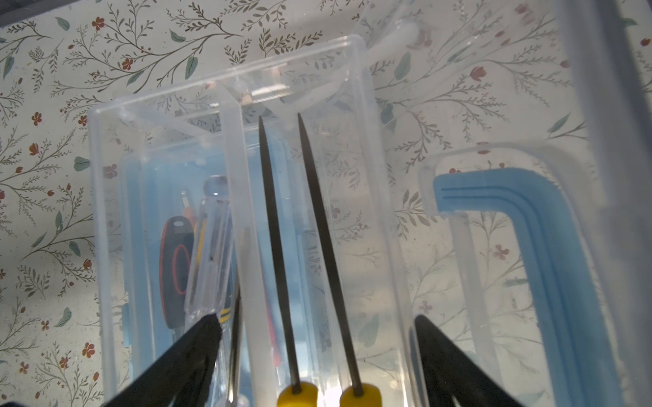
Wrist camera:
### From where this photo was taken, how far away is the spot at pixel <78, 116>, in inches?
roughly 11.8 inches

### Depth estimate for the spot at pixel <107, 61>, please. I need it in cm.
roughly 30.1 centimetres

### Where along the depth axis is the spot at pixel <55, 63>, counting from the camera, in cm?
roughly 31.2 centimetres

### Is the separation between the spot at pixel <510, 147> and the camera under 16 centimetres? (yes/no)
no

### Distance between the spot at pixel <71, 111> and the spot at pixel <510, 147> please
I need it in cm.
roughly 52.6 centimetres

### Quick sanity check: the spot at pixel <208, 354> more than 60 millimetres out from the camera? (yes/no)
yes

